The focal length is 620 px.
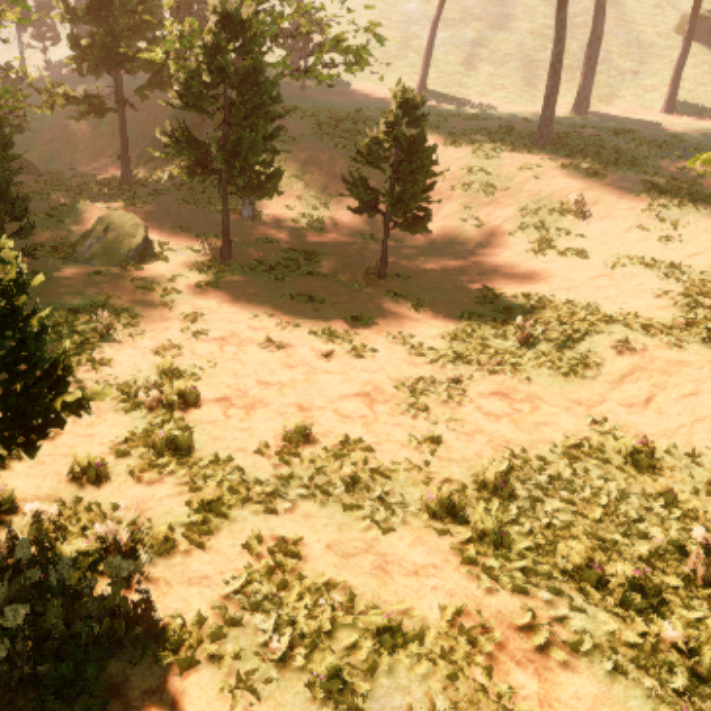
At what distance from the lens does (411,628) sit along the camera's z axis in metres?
8.57

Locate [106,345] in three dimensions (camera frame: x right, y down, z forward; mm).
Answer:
(-6224, -252, 14828)

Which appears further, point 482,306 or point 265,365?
point 482,306

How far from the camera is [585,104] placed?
4086cm

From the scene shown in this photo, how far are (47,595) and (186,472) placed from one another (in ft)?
10.4

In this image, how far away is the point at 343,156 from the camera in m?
30.3

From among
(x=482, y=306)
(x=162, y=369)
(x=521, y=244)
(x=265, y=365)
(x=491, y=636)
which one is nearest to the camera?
(x=491, y=636)

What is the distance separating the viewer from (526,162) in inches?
1106

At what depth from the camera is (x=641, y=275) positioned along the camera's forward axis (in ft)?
67.8

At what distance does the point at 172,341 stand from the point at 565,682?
10.7 m

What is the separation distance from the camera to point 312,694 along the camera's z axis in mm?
7545

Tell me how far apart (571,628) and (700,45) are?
207 feet

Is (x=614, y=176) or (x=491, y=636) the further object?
(x=614, y=176)

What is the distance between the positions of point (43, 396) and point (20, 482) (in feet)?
12.8

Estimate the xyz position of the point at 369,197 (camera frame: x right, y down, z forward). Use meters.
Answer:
(0.37, -5.11, 19.74)

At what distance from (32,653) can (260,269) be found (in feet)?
49.0

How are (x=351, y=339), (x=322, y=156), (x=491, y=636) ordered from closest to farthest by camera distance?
(x=491, y=636) < (x=351, y=339) < (x=322, y=156)

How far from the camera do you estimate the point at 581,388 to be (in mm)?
15116

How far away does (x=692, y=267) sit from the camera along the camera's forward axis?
20.6 meters

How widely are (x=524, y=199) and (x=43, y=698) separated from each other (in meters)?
24.2

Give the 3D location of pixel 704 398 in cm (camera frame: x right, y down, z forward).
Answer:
(674, 69, 1399)

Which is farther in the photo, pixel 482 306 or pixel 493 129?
pixel 493 129

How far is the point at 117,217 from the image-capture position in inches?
843
